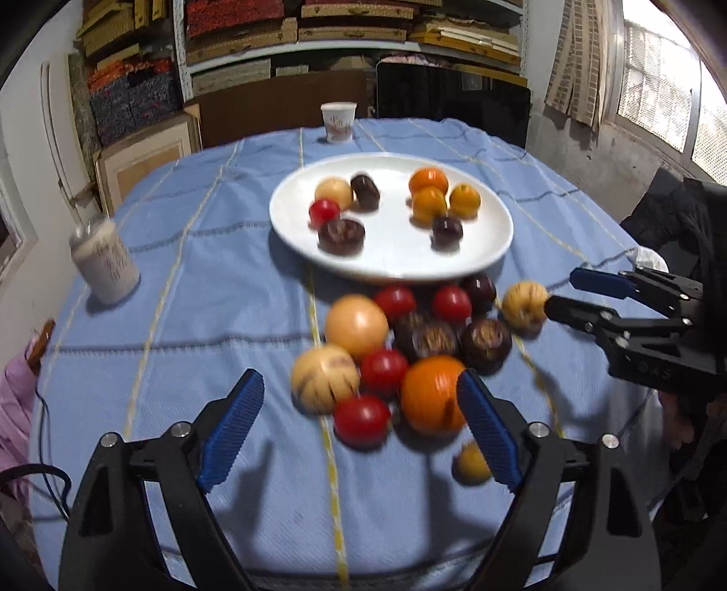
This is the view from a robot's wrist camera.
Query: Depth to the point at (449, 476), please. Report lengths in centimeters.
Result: 13.3 cm
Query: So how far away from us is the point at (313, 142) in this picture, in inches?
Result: 20.6 in
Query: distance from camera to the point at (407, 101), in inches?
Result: 43.5 in
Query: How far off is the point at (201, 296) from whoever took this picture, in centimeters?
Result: 23.0 cm
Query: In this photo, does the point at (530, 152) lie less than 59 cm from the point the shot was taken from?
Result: No
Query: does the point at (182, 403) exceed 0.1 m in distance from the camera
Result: Yes
